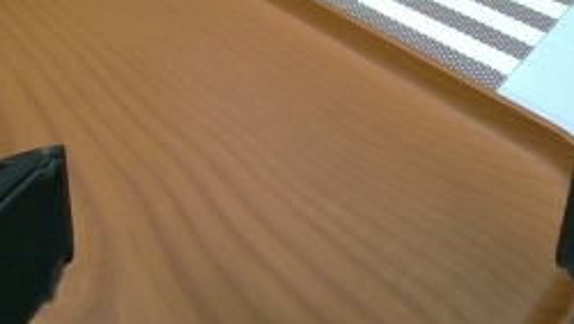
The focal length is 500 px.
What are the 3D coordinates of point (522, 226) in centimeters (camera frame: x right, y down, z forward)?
(7.4, 2.0, 16.3)

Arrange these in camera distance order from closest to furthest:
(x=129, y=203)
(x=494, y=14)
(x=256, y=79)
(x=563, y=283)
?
(x=563, y=283) < (x=129, y=203) < (x=256, y=79) < (x=494, y=14)

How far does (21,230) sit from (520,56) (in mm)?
202

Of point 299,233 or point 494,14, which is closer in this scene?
point 299,233

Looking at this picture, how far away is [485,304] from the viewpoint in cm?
15.0

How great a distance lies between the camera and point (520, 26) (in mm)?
221

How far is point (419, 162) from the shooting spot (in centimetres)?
17.9

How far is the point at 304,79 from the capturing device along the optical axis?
0.20 metres

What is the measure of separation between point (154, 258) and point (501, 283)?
0.349 feet

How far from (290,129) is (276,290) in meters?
0.06

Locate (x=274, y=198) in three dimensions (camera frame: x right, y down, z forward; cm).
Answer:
(-0.5, 1.2, 17.3)

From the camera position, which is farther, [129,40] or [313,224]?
[129,40]

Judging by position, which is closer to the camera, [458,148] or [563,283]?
[563,283]

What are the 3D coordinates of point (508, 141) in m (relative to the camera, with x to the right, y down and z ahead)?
(0.078, -0.008, 0.180)

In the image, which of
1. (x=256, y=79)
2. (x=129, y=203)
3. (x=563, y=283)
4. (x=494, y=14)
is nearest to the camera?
(x=563, y=283)

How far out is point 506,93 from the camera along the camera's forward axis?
0.655 ft

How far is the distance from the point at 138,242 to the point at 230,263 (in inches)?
1.26

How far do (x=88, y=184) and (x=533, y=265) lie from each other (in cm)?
15.0

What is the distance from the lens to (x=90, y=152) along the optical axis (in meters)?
0.19

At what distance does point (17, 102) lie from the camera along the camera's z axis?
0.20 m

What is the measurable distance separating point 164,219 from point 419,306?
3.36 inches

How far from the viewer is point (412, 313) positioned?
149 millimetres

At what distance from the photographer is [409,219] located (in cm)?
16.6
